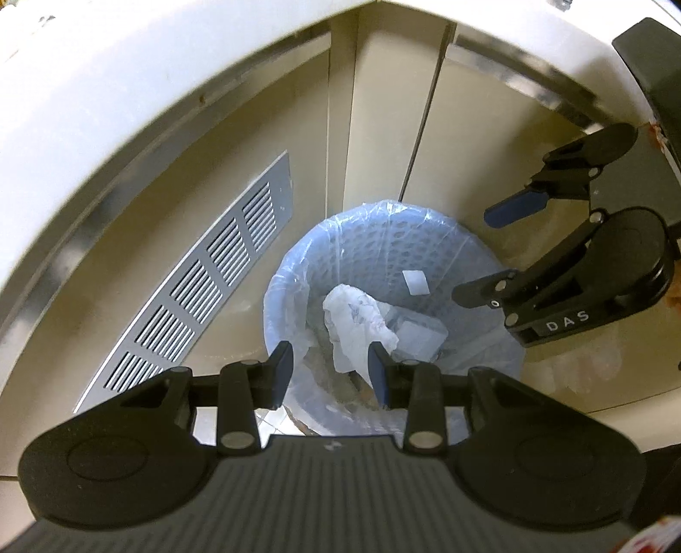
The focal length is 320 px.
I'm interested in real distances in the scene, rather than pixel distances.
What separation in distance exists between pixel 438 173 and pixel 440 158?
0.062ft

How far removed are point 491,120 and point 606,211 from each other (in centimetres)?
13.4

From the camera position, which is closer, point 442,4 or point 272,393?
point 272,393

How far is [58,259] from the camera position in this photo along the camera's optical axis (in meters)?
0.09

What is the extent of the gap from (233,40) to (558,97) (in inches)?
8.02

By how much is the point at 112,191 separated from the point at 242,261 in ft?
0.47

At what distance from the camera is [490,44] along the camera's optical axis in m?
0.16

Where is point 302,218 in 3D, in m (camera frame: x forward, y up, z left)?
(0.311, 0.057, 0.037)

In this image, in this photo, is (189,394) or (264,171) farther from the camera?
(264,171)

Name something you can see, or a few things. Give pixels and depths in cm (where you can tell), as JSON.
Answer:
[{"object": "perforated bin", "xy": [383, 252], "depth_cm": 36.7}, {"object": "grey vent grille", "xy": [202, 295], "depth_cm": 21.8}, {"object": "crumpled white bag", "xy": [353, 316]}, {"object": "clear plastic container", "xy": [420, 332]}]

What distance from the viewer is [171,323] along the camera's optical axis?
0.652 feet

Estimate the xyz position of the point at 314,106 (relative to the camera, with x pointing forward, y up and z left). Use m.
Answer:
(0.219, 0.128, 0.019)

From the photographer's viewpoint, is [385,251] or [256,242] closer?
[256,242]

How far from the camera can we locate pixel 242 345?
321 mm

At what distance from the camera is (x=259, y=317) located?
1.079 feet

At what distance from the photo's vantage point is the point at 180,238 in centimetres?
16.8

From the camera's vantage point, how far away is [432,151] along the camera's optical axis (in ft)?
0.88

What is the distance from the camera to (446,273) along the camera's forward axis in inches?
14.15
